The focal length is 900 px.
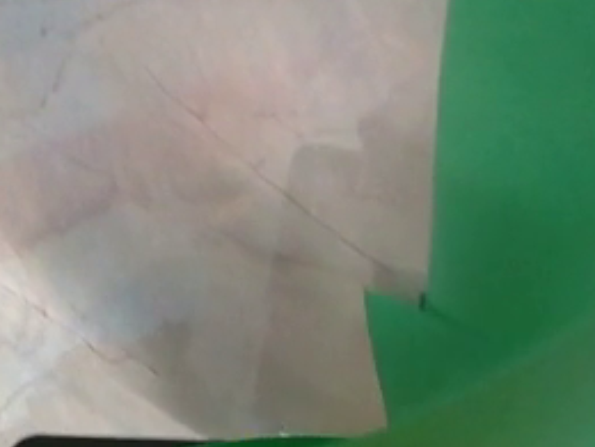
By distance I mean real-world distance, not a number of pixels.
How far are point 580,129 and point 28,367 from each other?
20.8 centimetres

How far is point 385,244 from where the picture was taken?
5.48 inches

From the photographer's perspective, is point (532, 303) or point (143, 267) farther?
point (143, 267)

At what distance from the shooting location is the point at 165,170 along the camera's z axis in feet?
0.571

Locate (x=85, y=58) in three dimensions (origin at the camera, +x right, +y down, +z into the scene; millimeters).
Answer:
(-43, -33, 179)

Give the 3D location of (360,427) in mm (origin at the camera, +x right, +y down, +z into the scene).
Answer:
(11, 37, 163)

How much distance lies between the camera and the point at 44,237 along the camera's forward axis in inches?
8.88

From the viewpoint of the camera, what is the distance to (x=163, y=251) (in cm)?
18.7

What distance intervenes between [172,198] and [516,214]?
78 mm

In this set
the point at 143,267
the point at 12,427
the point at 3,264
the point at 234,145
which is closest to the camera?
the point at 234,145

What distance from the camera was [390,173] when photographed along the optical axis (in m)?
0.133

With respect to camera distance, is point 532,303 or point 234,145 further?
point 234,145

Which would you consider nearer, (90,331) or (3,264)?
(90,331)

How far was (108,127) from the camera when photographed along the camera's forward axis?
0.183 meters

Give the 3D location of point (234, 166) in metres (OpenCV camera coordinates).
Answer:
(-0.011, -0.010, 0.158)

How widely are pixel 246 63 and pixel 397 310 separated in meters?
0.046

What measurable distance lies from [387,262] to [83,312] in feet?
0.368

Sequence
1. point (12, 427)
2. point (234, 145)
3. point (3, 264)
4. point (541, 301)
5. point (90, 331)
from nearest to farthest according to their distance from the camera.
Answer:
point (541, 301) < point (234, 145) < point (90, 331) < point (3, 264) < point (12, 427)

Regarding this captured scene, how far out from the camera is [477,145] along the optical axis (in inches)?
4.71

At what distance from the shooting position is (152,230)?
18.7 centimetres

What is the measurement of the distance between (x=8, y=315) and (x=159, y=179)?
0.114 meters

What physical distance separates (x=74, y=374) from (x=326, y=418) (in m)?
0.104

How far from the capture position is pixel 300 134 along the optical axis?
0.469ft
